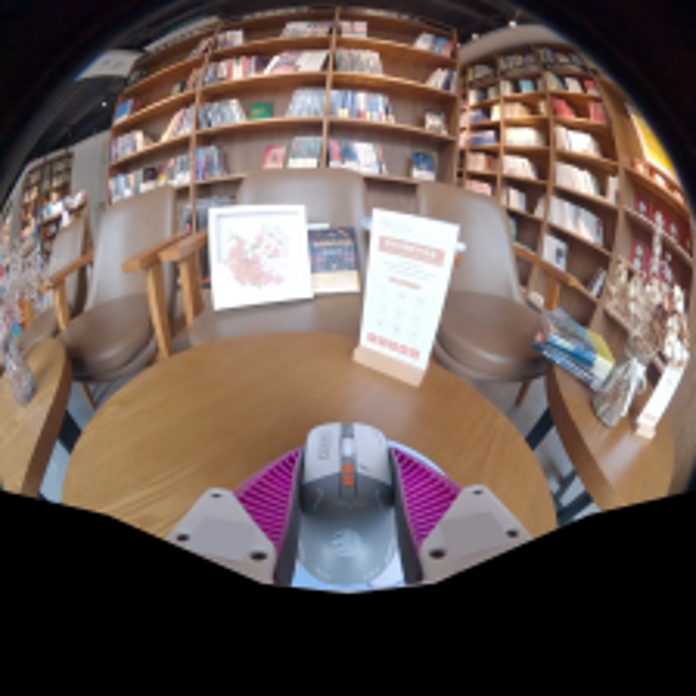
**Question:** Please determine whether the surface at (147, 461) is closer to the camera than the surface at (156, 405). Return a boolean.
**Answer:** true

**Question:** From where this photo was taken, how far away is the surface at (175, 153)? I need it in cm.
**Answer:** 125.6 cm

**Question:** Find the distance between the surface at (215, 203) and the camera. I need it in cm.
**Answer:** 141.1 cm

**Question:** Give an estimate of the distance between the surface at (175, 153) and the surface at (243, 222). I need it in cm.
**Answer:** 156.3 cm

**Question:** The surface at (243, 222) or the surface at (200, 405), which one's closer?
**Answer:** the surface at (200, 405)

